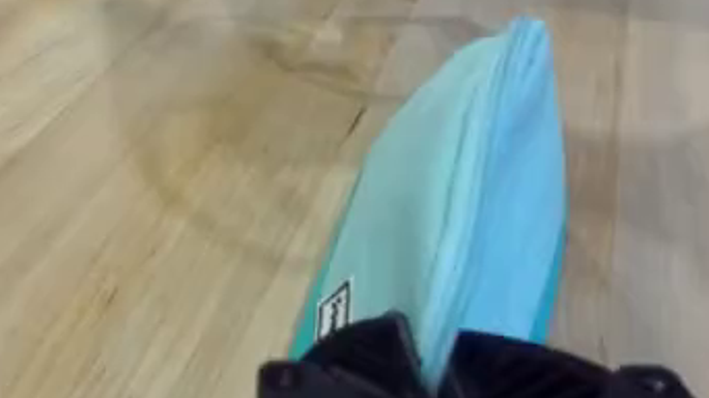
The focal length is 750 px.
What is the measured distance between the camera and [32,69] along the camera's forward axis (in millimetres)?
392

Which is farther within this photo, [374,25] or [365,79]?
[374,25]

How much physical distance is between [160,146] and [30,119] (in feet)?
0.219

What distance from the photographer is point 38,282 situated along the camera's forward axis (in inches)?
11.19

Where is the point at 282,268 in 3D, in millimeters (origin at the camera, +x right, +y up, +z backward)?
(-30, -29, -317)

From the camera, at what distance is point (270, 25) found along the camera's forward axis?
0.470 m

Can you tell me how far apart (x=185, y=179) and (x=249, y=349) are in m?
0.103

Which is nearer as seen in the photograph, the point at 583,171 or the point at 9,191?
the point at 9,191

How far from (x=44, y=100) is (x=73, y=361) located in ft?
0.550

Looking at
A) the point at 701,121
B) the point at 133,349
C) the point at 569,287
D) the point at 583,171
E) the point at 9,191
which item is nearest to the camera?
the point at 133,349

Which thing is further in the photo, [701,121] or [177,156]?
[701,121]

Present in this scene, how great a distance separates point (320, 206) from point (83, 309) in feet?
0.396

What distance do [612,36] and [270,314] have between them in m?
0.349

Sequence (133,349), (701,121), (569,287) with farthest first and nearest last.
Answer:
1. (701,121)
2. (569,287)
3. (133,349)

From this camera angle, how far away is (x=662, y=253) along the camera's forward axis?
37.4 cm

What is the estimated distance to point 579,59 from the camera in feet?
1.658

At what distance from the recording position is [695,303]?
35.3cm

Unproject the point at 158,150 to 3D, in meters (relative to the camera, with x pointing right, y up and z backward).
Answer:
(-0.095, 0.024, -0.361)

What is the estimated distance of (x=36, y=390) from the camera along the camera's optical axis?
24.8 cm

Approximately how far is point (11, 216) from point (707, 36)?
0.474 meters

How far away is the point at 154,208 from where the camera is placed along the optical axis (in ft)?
1.083

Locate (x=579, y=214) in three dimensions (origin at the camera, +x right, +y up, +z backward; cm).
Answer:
(10.7, -0.9, -38.5)

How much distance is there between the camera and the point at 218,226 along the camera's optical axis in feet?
1.080
